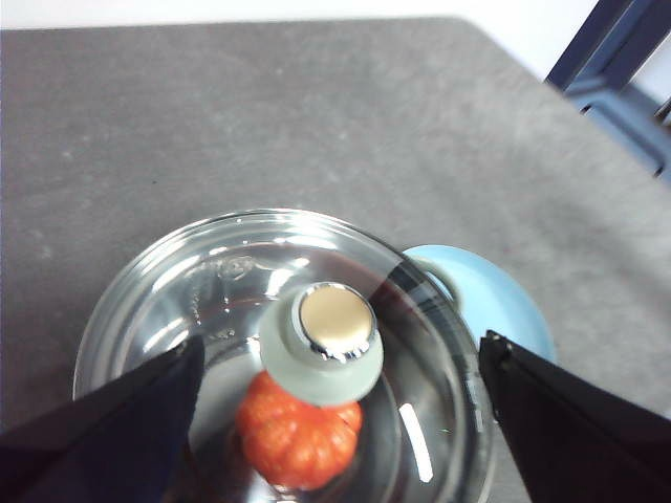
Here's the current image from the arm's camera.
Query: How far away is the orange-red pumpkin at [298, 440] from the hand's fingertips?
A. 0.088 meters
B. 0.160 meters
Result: B
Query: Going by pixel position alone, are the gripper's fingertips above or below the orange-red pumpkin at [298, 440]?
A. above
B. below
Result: A
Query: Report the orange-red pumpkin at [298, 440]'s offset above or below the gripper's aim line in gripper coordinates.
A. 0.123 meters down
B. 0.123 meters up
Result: A
